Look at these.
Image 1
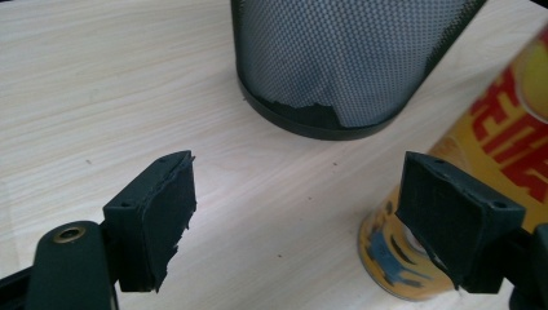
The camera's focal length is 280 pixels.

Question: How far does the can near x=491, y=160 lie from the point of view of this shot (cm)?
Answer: 10.5

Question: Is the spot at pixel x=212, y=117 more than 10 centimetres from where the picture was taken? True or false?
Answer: true

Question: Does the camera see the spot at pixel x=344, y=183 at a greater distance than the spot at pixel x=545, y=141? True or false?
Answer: true

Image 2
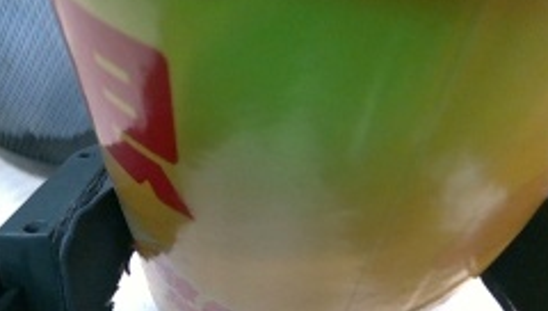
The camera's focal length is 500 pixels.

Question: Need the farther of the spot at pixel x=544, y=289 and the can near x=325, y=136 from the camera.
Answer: spot at pixel x=544, y=289

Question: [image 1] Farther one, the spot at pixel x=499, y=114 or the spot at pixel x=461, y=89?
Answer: spot at pixel x=461, y=89

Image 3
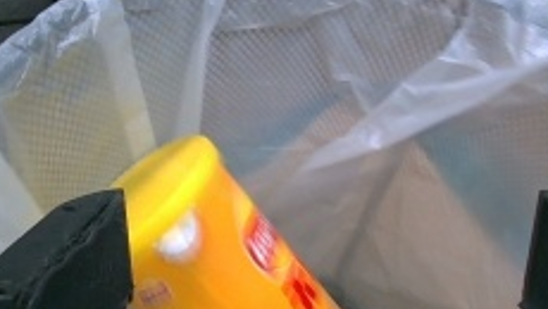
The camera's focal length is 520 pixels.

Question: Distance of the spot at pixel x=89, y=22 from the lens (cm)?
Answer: 17.8

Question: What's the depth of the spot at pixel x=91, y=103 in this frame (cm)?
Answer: 19.1

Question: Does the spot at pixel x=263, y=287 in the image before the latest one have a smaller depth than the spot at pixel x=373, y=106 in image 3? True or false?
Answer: true

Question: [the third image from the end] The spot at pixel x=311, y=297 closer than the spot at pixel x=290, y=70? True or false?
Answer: true

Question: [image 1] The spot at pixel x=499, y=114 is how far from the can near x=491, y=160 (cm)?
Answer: 1.7

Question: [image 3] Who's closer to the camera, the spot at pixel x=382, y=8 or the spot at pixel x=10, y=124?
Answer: spot at pixel x=10, y=124

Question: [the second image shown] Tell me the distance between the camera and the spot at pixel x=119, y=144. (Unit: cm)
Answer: 5.7

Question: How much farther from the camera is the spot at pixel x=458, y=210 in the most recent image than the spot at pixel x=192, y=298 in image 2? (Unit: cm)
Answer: 15.5

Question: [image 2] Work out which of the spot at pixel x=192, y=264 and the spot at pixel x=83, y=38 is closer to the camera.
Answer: spot at pixel x=83, y=38

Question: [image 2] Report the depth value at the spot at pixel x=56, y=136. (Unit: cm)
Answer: 24.1

